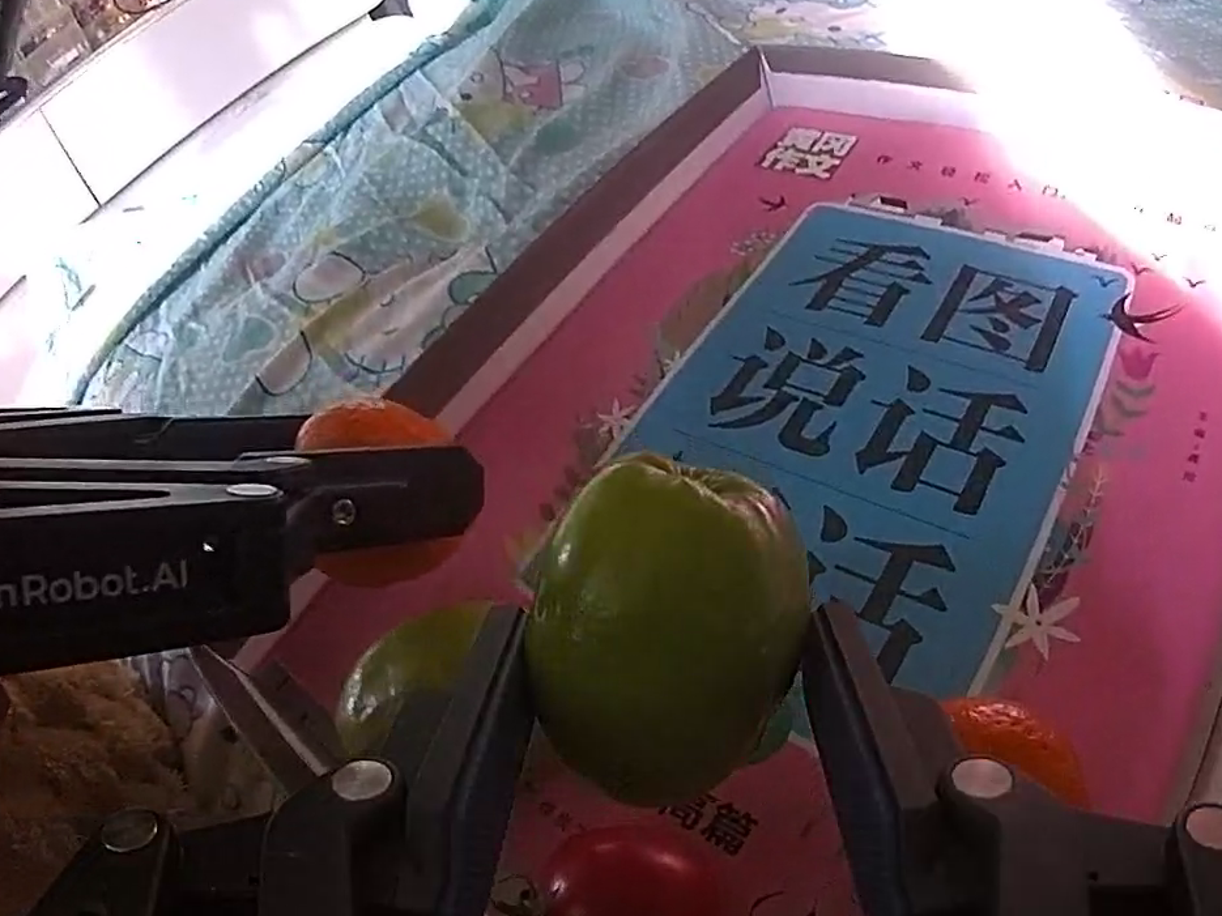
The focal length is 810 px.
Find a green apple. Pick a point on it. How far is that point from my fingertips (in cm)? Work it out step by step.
Where the fingertips would meet: at (681, 640), depth ≈ 12.9 cm
Green apple: at (665, 634), depth ≈ 9.6 cm
Forward = object depth − fingertip depth = 9.6 − 12.9 = -3.3 cm
Right of the fingertips ≈ -0.2 cm
Down from the fingertips ≈ -1.0 cm
Distance = √(forward² + right² + down²) = √((-3.3)² + (-0.2)² + (-1.0)²) = 3.5 cm
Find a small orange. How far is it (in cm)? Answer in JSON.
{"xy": [992, 728], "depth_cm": 11.4}
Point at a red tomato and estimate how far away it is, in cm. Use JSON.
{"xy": [629, 894], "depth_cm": 11.7}
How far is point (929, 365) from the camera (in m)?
0.208
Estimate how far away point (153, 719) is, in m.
0.190
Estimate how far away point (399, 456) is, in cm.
14.2
